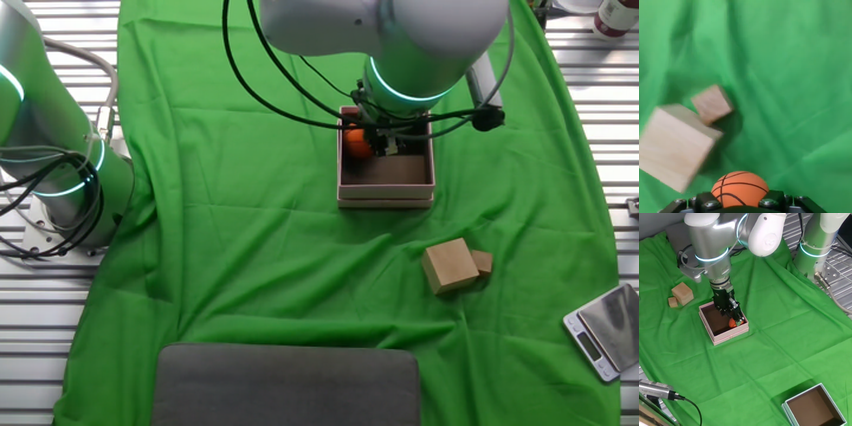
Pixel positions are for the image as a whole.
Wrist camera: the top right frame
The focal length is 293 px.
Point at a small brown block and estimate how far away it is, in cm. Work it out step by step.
Location: (710, 103)
Edges: (704, 89), (720, 118)
Size in the image = sqrt((720 - 704)**2 + (118 - 89)**2) = 33 px
Real size ~ 3.2 cm
Distance = focal length * real size / size in the image = 293 * 3.2 / 33 = 28.4 cm
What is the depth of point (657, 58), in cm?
31.8
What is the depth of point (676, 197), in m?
0.327
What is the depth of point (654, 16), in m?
0.317
